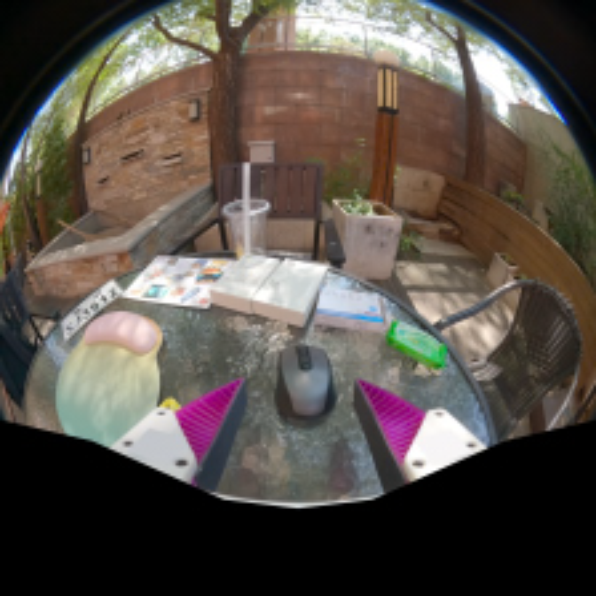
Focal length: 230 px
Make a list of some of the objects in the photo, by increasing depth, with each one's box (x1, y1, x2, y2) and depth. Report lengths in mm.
1. black computer mouse: [274, 346, 335, 426], 210 mm
2. green packet: [386, 319, 447, 370], 286 mm
3. blue and white booklet: [314, 285, 388, 333], 330 mm
4. white box: [253, 258, 327, 327], 333 mm
5. white box: [210, 255, 282, 314], 359 mm
6. colorful sticker sheet: [122, 255, 231, 309], 402 mm
7. clear plastic cup: [224, 200, 271, 258], 417 mm
8. white planter: [333, 200, 404, 279], 1552 mm

